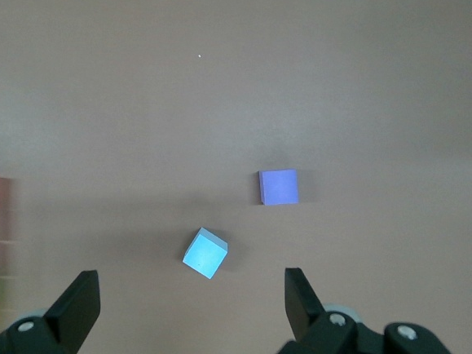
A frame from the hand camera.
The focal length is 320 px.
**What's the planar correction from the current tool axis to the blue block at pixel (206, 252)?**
The alignment correction needed for the blue block at pixel (206, 252) in the gripper's frame is 0.3 centimeters to the right and 15.1 centimeters down.

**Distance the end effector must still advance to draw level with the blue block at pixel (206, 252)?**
The blue block at pixel (206, 252) is 38.3 centimeters ahead.

